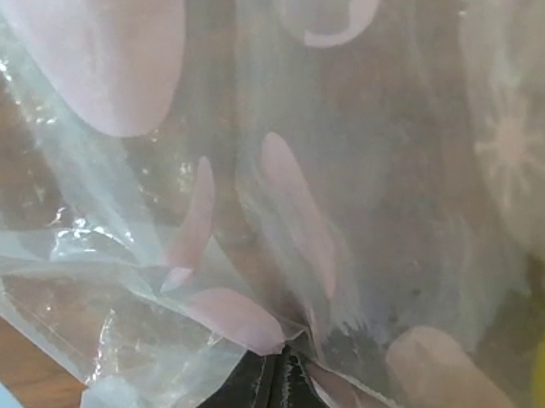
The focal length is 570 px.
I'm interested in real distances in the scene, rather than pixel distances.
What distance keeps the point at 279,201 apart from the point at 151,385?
2.95 inches

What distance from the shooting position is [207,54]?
0.124 m

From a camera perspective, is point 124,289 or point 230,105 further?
point 124,289

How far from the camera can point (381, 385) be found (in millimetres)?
134

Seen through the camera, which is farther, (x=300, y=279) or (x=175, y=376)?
(x=175, y=376)

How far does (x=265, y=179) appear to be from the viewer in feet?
0.426

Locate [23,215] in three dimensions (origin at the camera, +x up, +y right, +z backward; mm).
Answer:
(-4, -68, -159)

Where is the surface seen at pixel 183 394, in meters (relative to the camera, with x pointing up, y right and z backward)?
(-0.054, -0.025, -0.158)

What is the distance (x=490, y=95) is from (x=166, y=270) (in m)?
0.088

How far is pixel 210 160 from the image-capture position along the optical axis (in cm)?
13.3

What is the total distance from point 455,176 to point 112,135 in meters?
0.079

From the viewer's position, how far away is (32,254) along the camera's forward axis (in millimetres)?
158

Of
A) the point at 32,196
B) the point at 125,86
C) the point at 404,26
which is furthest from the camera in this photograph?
the point at 32,196

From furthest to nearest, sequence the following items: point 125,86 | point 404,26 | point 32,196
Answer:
1. point 32,196
2. point 125,86
3. point 404,26

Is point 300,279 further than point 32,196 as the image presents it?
No

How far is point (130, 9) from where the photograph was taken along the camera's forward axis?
0.120m

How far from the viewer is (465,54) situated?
0.106 metres

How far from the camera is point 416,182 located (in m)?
0.117

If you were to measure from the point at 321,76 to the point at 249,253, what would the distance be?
4.6 cm

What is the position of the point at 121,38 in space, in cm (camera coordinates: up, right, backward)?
(3.4, -3.1, -12.3)

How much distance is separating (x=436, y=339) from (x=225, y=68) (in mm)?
75

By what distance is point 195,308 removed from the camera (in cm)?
14.7
